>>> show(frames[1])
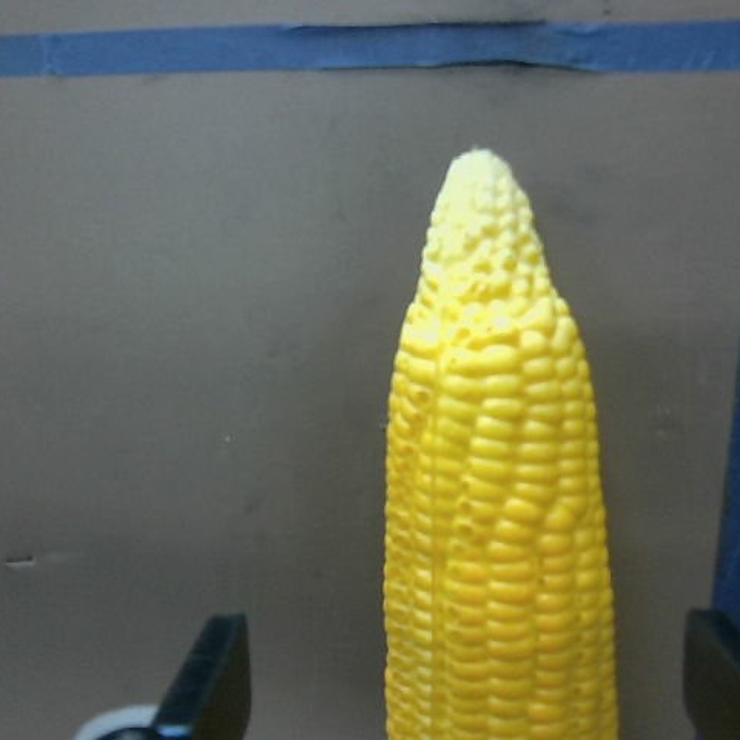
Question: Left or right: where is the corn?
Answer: Right

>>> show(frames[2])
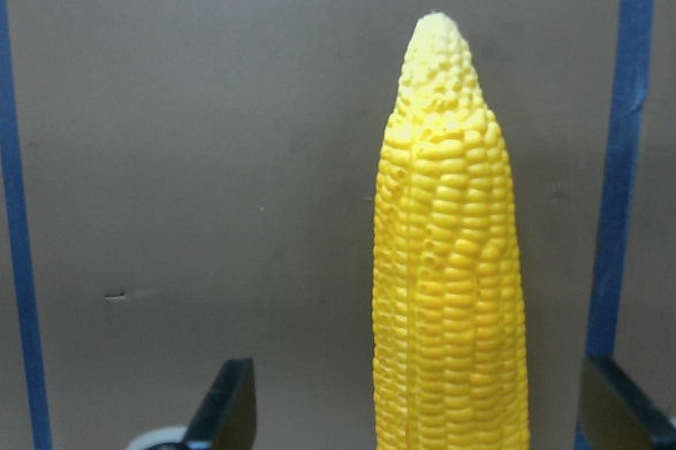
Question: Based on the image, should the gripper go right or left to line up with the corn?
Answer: Right

